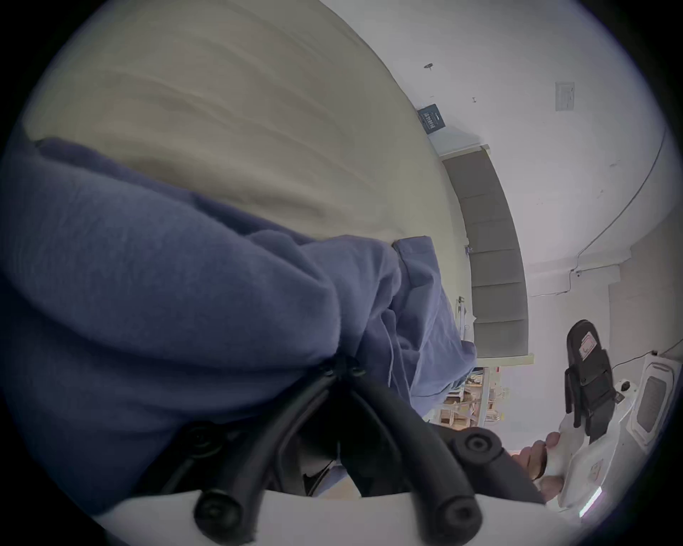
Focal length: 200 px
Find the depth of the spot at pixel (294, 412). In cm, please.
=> 6.4
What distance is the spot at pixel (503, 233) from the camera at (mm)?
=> 774
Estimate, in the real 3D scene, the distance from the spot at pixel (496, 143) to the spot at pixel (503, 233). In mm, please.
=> 599
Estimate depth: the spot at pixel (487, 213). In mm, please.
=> 833
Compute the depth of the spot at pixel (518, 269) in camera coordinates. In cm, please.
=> 70.4
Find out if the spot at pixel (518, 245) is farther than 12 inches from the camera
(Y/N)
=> Y
